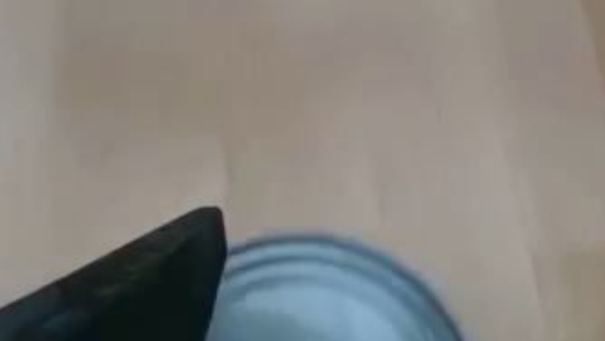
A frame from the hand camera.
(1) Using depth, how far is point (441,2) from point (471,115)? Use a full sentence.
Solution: The straight-line distance between point (441,2) and point (471,115) is 4.7 centimeters.
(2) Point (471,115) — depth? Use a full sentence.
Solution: Point (471,115) is at a depth of 20.2 centimeters.
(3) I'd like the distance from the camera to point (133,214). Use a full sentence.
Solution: The depth of point (133,214) is 17.8 centimeters.
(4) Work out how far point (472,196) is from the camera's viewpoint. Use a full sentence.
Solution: In this image, the depth of point (472,196) is roughly 19.2 centimeters.
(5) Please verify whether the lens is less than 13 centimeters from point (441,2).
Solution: No.
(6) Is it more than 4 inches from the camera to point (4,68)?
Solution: Yes.
